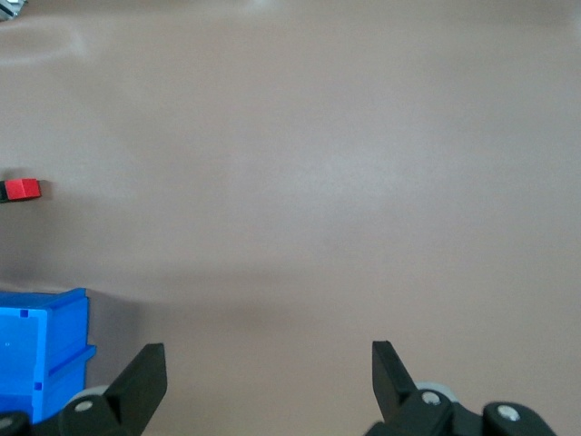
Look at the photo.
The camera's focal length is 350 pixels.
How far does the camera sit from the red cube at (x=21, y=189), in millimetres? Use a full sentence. In camera coordinates, the red cube at (x=21, y=189) has a depth of 670 mm.
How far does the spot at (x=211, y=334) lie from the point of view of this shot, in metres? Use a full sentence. The camera sees the spot at (x=211, y=334) at a depth of 0.708 m.
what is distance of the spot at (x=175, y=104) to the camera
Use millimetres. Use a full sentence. The estimated depth of the spot at (x=175, y=104) from the camera is 703 mm.
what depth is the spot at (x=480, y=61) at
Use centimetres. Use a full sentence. The camera sees the spot at (x=480, y=61) at a depth of 69.1 cm.
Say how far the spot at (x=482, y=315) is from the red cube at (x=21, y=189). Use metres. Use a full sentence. A straight line from the spot at (x=482, y=315) to the red cube at (x=21, y=189) would be 0.937 m long.
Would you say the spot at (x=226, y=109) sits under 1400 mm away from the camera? yes
